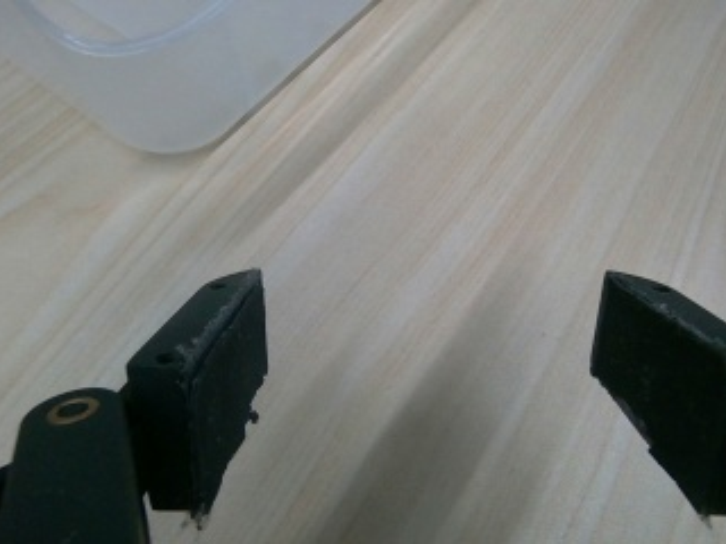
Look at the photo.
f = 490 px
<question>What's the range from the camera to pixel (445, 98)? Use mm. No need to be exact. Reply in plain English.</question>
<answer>Looks like 171 mm.</answer>
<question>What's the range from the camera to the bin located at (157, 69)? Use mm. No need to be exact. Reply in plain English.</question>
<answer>Looks like 114 mm.</answer>
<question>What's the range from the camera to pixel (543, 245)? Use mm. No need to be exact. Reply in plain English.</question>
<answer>Looks like 149 mm.</answer>
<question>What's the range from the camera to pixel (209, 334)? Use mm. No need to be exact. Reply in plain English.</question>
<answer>Looks like 73 mm.</answer>
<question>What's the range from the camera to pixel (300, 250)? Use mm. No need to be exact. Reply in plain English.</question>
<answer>Looks like 146 mm.</answer>
